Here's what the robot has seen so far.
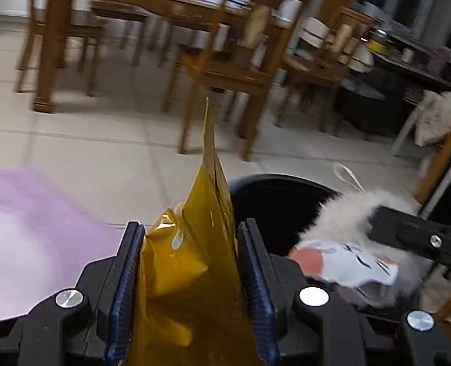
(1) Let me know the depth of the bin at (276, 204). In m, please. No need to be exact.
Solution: About 0.5 metres.
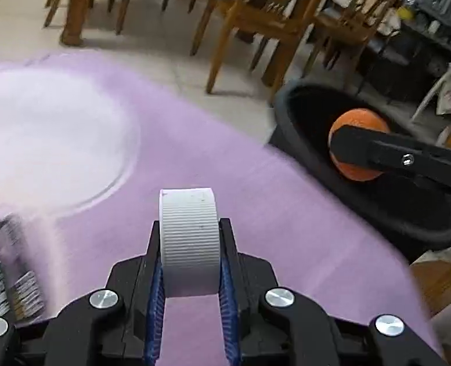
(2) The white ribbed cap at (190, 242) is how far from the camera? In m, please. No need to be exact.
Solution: About 0.1 metres.
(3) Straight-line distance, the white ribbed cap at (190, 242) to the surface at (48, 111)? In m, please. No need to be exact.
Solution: About 0.2 metres.
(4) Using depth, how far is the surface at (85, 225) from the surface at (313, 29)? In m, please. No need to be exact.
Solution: About 3.4 metres.
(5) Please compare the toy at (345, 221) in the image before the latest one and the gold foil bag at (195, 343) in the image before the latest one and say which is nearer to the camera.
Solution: The gold foil bag.
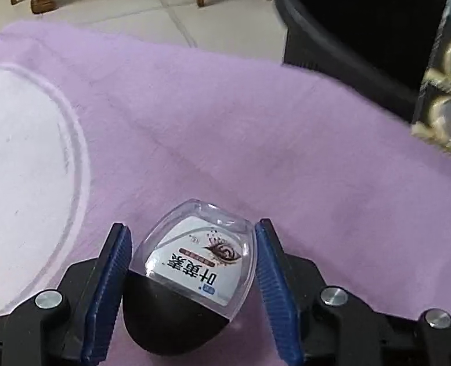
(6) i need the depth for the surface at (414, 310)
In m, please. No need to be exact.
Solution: About 0.1 metres.
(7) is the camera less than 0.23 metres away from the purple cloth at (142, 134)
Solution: Yep.
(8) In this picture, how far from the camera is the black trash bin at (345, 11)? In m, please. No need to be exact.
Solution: About 0.3 metres.
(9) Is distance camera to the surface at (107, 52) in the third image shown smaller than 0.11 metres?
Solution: Nope.
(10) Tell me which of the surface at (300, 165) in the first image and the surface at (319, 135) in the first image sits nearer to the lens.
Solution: The surface at (300, 165) in the first image.
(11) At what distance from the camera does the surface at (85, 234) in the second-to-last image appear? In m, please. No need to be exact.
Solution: About 0.2 metres.
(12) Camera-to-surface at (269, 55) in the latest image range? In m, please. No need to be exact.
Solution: About 1.4 metres.
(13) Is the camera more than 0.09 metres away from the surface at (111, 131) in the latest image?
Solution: Yep.
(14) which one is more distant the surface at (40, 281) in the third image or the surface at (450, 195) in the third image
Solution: The surface at (450, 195) in the third image.
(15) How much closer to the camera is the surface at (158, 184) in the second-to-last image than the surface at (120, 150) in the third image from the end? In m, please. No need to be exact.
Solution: 1.5 metres.
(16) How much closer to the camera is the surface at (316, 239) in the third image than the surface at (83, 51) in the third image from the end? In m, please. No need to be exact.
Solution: 2.2 metres.
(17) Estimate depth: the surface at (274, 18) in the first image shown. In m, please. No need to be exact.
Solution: About 1.6 metres.
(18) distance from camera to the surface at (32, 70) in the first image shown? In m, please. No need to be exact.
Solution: About 2.1 metres.
